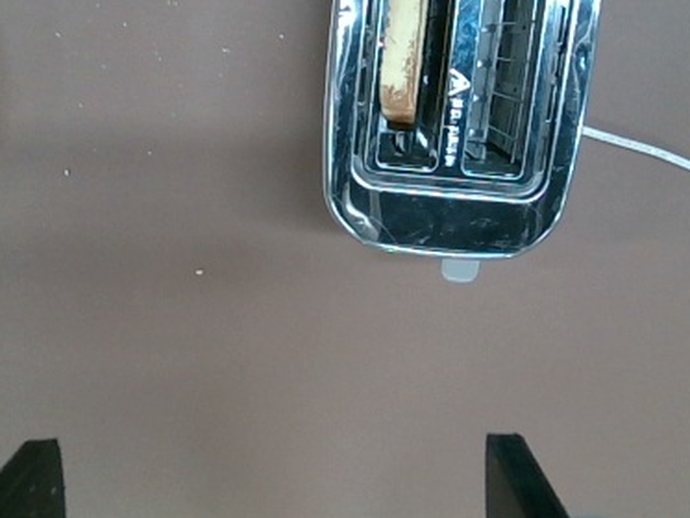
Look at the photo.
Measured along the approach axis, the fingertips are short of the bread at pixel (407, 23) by 27 cm.
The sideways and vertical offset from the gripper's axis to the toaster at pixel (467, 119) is 10 cm right and 7 cm up.
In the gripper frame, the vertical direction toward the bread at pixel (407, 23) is up.
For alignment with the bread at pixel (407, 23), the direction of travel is right.
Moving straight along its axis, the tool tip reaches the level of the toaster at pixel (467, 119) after 27 cm.
